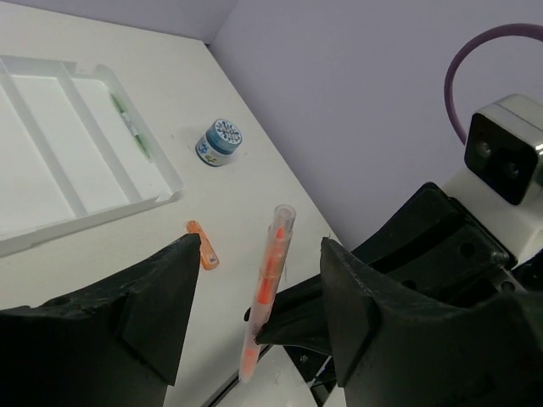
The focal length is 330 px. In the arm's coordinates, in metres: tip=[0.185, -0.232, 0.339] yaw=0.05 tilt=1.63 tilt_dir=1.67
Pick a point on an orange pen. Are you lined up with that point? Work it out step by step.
Orange pen: pixel (208, 258)
Where the gripper would land, going straight down: (64, 394)
Error right in the image ~ 0.124 m
Error up in the image ~ 0.210 m
Image right, in the arm's axes = (cos(yaw), sin(yaw)) = (cos(0.05), sin(0.05)) = (0.999, 0.050)
Image up, in the arm's axes = (-sin(yaw), cos(yaw)) = (-0.050, 0.999)
Move = error right * image right + error up * image up = 0.124 * (0.999, 0.050) + 0.210 * (-0.050, 0.999) = (0.113, 0.216) m
Target = tip + move = (0.185, -0.232) + (0.113, 0.216) = (0.298, -0.016) m
Length of the move = sqrt(0.113**2 + 0.216**2) = 0.244 m
Lined up (within 0.02 m)? 0.244 >= 0.02, so no
